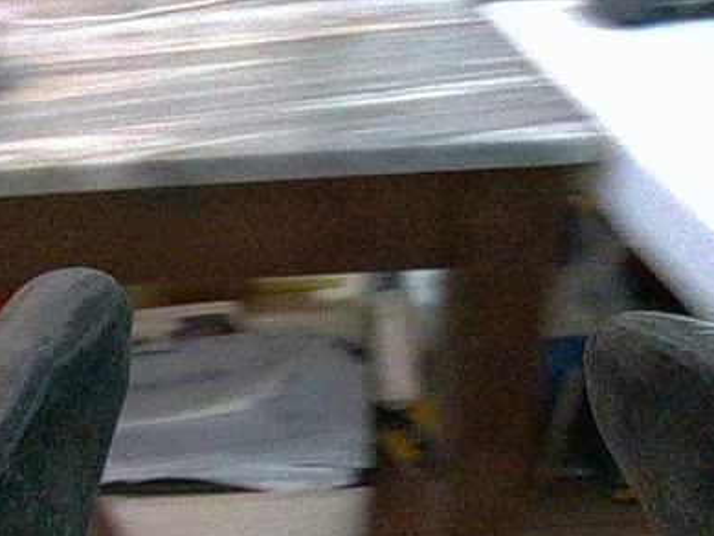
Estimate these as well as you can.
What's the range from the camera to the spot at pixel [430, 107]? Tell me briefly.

420 mm.

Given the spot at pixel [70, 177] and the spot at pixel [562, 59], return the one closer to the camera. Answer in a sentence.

It's the spot at pixel [70, 177].

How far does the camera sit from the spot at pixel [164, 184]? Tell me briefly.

Depth: 379 mm.

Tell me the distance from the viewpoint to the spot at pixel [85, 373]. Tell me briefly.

Depth: 80 mm.

